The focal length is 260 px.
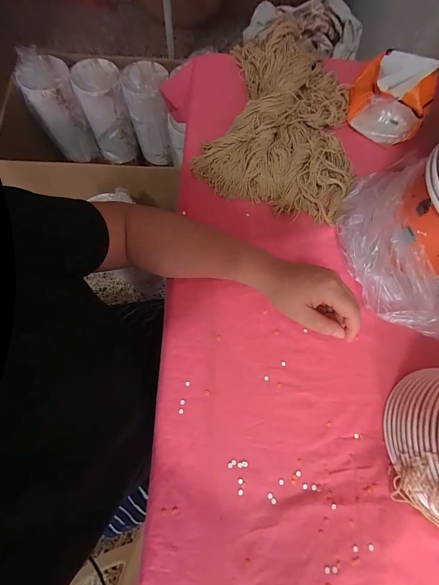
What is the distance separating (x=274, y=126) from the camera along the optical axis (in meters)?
0.391

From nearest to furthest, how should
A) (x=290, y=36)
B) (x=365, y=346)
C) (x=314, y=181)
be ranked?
(x=365, y=346), (x=314, y=181), (x=290, y=36)

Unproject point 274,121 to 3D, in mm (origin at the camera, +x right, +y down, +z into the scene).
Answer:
(83, -258, 390)

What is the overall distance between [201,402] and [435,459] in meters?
0.238

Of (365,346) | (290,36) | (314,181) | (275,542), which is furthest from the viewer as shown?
(290,36)

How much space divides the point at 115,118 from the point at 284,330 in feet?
3.464

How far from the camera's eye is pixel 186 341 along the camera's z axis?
0.340 metres

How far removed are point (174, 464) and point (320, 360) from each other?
21.7 cm

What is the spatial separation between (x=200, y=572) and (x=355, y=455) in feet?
0.683

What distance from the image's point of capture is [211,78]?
494 mm

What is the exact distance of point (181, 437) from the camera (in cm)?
30.4

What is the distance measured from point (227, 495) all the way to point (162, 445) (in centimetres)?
9.1

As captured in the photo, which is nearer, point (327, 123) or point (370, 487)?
point (370, 487)

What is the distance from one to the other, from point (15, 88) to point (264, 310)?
3.772 ft

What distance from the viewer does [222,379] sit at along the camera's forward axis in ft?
1.071

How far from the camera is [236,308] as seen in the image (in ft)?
1.166

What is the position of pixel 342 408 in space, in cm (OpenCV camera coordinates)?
(15.3, 14.4, 32.2)

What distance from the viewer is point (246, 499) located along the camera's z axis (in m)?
0.289

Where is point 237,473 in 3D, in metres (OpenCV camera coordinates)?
(0.021, 0.208, 0.296)

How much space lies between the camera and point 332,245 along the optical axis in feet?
1.247

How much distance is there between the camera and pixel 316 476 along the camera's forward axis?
11.75 inches

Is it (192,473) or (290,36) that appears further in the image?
(290,36)
